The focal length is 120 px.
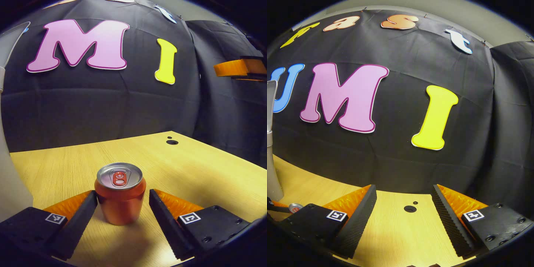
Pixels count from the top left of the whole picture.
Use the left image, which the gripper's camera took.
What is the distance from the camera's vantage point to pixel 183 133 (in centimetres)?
76.6

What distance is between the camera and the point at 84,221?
7.6 centimetres

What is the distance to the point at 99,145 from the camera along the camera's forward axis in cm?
47.4

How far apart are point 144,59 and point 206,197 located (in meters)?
0.58

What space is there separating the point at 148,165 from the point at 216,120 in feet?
2.10

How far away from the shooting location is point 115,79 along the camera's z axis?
15.62 inches

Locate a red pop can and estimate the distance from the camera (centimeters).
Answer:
(120,193), 11.2 centimeters

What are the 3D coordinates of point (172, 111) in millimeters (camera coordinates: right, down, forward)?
(215, -136, 620)

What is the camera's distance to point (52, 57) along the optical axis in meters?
0.24

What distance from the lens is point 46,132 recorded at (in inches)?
14.11

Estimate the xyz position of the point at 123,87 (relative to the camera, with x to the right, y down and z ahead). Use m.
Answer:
(-0.037, -0.204, 0.428)

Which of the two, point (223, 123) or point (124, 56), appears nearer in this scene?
point (124, 56)

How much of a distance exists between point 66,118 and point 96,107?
0.12m

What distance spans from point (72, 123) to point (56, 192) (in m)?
0.28

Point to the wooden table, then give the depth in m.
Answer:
[201,174], 0.309 m

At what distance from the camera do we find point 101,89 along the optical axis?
15.42 inches

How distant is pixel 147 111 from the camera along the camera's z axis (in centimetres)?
53.8

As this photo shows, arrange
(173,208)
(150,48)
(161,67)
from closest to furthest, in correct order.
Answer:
1. (173,208)
2. (150,48)
3. (161,67)

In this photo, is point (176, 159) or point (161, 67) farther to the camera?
point (161, 67)
